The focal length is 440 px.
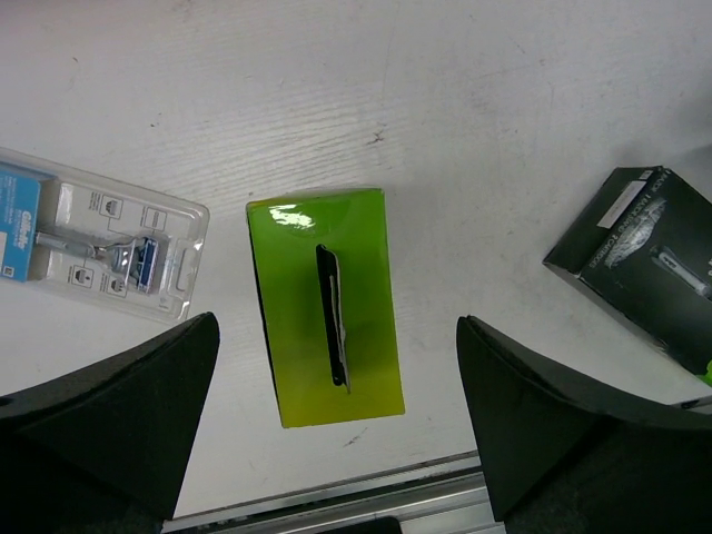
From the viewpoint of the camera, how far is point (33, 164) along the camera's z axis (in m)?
0.333

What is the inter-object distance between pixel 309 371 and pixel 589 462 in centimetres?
12.8

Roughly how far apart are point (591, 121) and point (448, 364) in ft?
0.746

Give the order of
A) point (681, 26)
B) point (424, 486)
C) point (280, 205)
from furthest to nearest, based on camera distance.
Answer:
point (424, 486)
point (681, 26)
point (280, 205)

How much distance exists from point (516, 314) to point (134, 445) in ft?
1.101

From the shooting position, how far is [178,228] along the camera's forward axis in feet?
1.135

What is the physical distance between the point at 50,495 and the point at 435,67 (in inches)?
13.41

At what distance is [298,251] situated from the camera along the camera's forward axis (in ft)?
0.562

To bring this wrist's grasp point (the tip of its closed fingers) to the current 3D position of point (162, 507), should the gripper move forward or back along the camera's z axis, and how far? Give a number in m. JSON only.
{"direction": "back", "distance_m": 0.042}

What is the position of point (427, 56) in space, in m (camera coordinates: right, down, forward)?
(0.056, -0.162, 0.327)

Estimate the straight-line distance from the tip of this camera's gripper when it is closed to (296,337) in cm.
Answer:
3.6

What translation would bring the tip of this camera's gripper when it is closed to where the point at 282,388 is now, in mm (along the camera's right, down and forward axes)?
(-25, 32, 34)

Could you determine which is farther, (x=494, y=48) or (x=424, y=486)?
(x=424, y=486)

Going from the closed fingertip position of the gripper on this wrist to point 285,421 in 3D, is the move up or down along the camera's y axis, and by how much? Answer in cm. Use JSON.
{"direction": "down", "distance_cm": 4.6}

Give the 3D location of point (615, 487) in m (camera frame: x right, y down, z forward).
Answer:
(0.036, 0.030, 0.060)

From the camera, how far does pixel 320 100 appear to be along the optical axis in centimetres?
33.1

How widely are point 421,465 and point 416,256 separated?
196 mm

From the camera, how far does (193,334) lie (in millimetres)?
126

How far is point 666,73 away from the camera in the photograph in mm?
336

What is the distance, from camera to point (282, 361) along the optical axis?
0.181m

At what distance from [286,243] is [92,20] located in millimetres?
276

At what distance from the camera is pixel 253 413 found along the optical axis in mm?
383

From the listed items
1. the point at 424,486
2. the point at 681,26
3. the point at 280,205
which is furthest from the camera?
the point at 424,486

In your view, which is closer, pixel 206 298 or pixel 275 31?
pixel 275 31

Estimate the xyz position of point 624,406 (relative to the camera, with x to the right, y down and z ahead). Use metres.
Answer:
(0.046, 0.023, 0.073)

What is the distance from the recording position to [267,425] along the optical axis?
1.267ft

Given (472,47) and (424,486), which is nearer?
(472,47)
